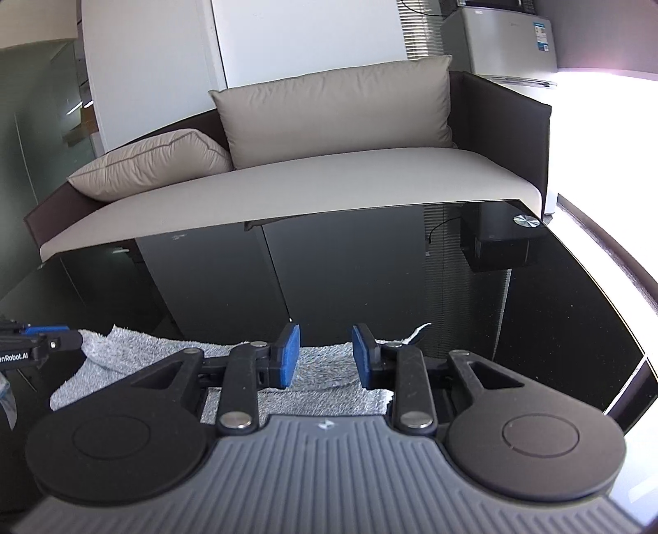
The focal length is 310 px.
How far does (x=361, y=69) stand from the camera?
3.170 feet

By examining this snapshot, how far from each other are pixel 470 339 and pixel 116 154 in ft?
5.26

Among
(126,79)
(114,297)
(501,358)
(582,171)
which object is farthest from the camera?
(126,79)

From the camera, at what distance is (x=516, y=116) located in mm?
608

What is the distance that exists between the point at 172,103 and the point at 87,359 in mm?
1599

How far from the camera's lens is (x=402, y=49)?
1.10m

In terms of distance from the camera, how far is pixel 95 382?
0.20 m

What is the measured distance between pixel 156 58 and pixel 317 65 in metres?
0.93

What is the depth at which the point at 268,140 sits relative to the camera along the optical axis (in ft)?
3.62

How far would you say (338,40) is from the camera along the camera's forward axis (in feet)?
3.69

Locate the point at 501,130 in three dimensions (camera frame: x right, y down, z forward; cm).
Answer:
(50.9, -37.9, 72.6)

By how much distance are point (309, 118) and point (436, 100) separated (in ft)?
1.56

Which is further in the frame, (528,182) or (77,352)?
(528,182)

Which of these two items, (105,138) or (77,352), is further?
(105,138)

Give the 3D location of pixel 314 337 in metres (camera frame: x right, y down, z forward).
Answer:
(-0.010, 0.063, 0.244)

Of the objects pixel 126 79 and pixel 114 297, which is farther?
pixel 126 79

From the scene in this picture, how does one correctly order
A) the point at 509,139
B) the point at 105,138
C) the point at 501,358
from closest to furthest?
the point at 501,358
the point at 509,139
the point at 105,138

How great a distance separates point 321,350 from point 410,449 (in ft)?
0.51

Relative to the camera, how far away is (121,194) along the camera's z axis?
48.44 inches

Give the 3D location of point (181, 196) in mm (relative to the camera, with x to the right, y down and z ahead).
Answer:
(-488, -213, 929)

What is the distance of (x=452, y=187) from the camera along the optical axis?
0.60 metres

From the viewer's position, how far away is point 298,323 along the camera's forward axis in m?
0.26

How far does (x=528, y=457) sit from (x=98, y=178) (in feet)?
5.64
